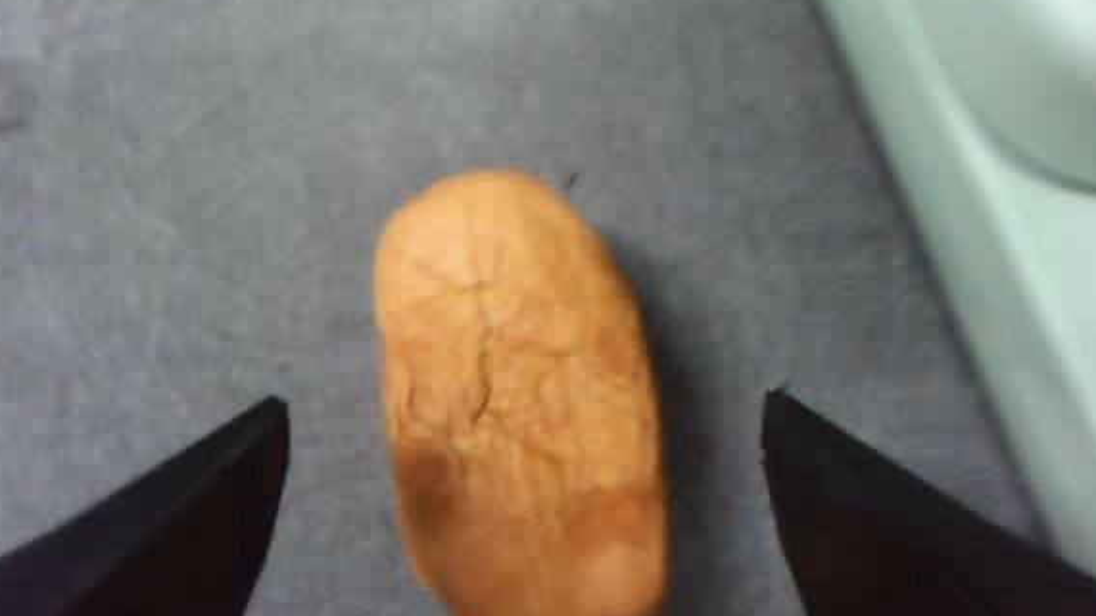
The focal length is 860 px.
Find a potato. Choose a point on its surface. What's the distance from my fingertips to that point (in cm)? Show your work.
Where the fingertips would meet: pixel (530, 424), depth ~ 12.3 cm
Potato: pixel (519, 400), depth ~ 14.0 cm
Forward = object depth - fingertip depth = 14.0 - 12.3 = 1.7 cm
Right of the fingertips ~ -0.2 cm
Down from the fingertips ~ 0.0 cm
Distance = sqrt(forward**2 + right**2 + down**2) = sqrt(1.7**2 + (-0.2)**2 + 0.0**2) = 1.7 cm
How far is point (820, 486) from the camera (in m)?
0.100
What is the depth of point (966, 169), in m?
0.155
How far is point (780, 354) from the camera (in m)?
0.196
